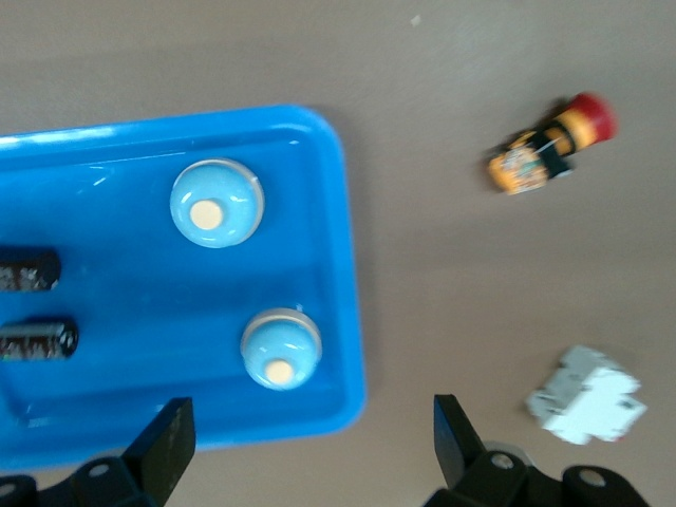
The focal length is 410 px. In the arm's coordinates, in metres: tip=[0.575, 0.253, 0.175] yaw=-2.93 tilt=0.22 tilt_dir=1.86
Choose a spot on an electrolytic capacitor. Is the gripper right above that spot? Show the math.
Electrolytic capacitor: at (32, 340)
Spot straight below the gripper: (320, 263)
Error right in the image ≈ -0.218 m
Error up in the image ≈ -0.050 m
Image right, in the arm's axes = (cos(yaw), sin(yaw)) = (cos(-2.93), sin(-2.93)) = (-0.978, -0.210)
Image up, in the arm's axes = (-sin(yaw), cos(yaw)) = (0.210, -0.978)
Move = error right · image right + error up · image up = -0.218 · (-0.978, -0.210) + (-0.050) · (0.210, -0.978) = (0.203, 0.095) m
New position = tip + move = (0.575, 0.253) + (0.203, 0.095) = (0.778, 0.348) m
Length of the move = √(0.203² + 0.095²) = 0.224 m
Lined up (within 0.02 m)? 0.224 ≥ 0.02, so no
